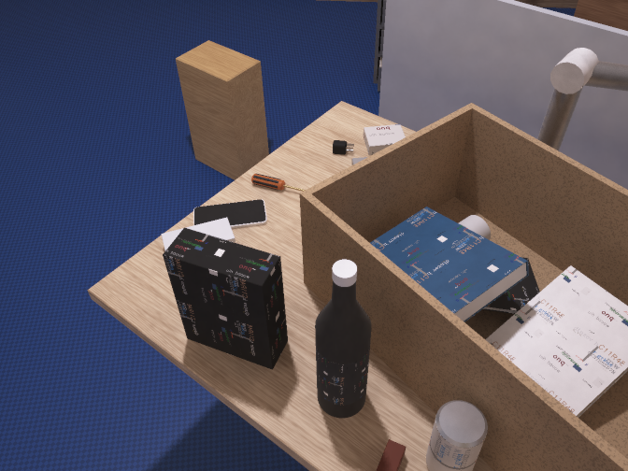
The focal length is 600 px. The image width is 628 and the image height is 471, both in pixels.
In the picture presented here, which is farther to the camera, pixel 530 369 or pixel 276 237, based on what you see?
pixel 276 237

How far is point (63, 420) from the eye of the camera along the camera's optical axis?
5.227 ft

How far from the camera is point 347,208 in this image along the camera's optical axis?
1031 millimetres

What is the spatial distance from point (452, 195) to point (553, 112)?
0.27 metres

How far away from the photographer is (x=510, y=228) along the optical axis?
3.823 feet

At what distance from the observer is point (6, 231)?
6.909ft

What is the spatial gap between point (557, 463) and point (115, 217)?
5.827ft

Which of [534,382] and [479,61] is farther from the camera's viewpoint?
[479,61]

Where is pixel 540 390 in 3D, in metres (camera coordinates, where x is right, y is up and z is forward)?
(0.262, -0.179, 0.696)

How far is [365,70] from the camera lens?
2.82 m

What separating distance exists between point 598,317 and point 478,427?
313 mm

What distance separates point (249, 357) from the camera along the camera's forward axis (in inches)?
38.48

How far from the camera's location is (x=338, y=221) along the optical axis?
900mm

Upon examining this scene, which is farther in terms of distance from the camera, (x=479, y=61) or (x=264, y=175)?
(x=479, y=61)

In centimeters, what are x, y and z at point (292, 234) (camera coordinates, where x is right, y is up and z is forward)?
(-4.4, 0.3, 119.3)

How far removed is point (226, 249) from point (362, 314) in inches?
8.96

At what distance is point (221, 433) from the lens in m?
1.56
